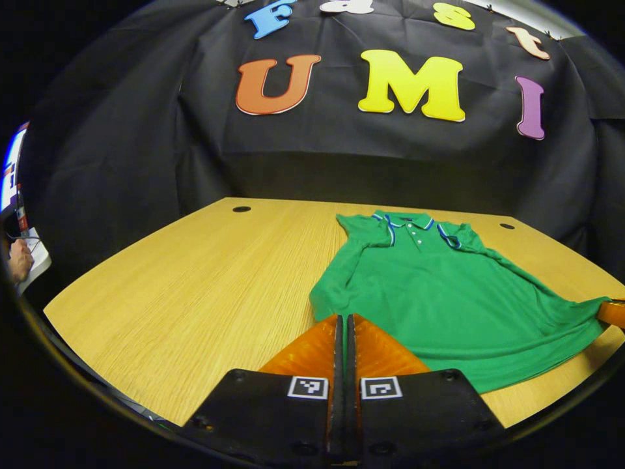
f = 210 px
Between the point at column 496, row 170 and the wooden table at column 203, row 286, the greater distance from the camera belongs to the point at column 496, row 170.
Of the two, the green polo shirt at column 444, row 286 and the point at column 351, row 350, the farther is the green polo shirt at column 444, row 286.
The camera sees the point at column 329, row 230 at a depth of four hundred twenty-six millimetres.
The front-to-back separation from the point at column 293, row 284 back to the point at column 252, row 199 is four hundred eight millimetres.
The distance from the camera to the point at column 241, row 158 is six hundred thirty-five millimetres.
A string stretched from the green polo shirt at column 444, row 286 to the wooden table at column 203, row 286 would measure three hundred twenty-nine millimetres.
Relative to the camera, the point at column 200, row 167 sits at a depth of six hundred sixty-nine millimetres.
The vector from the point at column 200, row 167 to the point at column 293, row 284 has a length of six hundred seventy-six millimetres.
